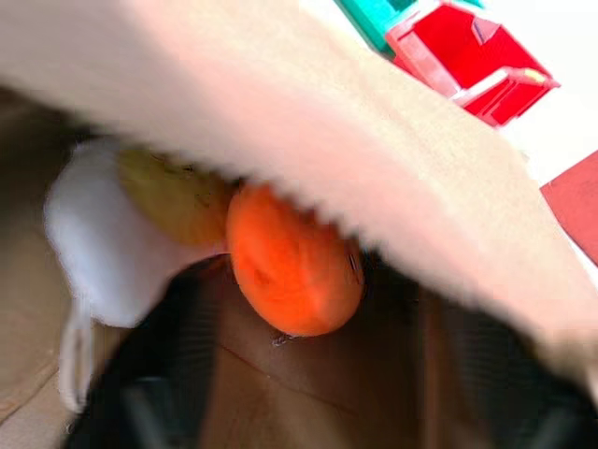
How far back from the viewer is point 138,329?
0.068m

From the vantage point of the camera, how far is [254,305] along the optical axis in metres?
0.117

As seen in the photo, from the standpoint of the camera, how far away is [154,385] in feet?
0.200

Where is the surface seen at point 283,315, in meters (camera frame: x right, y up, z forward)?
(-0.003, -0.027, 0.111)

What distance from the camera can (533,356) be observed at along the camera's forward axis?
0.212 ft

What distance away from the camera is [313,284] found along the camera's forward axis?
4.19 inches

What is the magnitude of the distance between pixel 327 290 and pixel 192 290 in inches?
1.63

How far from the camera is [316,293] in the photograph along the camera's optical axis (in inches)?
4.20

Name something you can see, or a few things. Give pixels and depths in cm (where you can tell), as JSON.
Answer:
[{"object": "orange carrot plush toy", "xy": [294, 271], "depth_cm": 10.7}, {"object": "white egg-shaped plush toy", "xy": [104, 243]}]

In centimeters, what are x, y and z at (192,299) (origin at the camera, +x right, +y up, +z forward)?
(-2.2, -1.6, 7.8)

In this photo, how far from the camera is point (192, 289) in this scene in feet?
0.270

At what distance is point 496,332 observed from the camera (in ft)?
0.237
